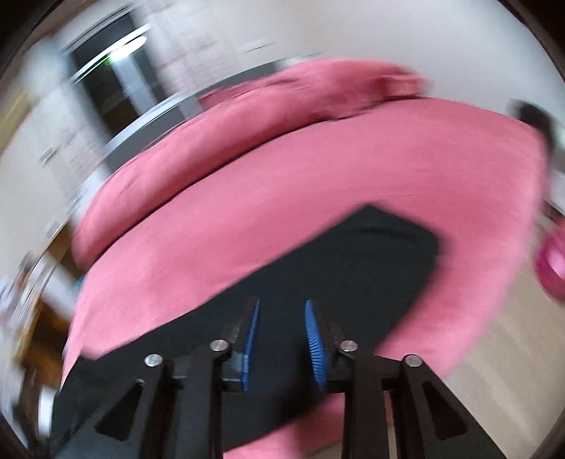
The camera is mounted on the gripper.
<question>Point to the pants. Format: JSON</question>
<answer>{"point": [335, 282]}</answer>
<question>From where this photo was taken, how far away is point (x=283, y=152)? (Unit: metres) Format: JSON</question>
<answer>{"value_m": 0.560}</answer>
